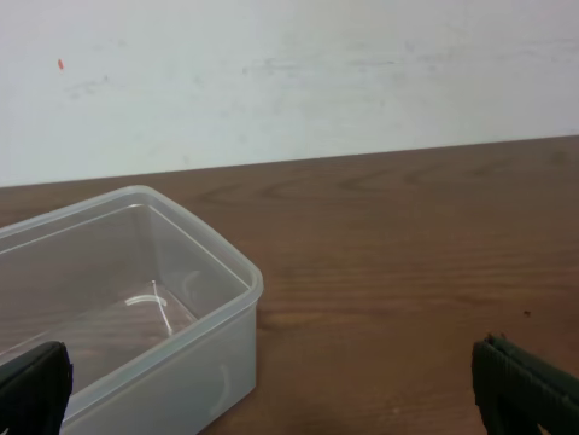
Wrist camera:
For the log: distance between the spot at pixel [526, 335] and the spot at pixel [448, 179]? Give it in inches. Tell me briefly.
They're about 11.2 in apart.
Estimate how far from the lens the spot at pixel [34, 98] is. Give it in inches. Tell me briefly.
It's roughly 20.7 in from the lens.
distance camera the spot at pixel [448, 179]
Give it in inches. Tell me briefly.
21.9 in.
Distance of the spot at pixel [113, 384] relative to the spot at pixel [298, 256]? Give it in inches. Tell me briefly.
It's about 9.8 in.
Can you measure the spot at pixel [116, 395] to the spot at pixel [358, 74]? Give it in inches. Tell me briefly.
It's about 20.3 in.
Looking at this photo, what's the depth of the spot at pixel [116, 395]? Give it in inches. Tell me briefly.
It's 7.3 in away.
